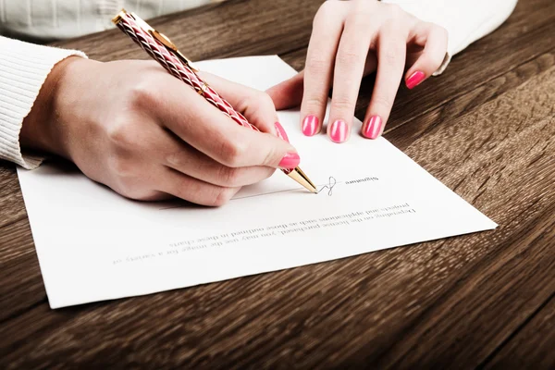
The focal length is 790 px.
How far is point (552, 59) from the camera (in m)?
0.548
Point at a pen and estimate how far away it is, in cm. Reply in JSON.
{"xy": [188, 74], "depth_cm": 37.1}
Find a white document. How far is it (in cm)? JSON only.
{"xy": [243, 227], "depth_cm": 36.4}
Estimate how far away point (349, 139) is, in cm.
44.6
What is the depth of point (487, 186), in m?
0.400
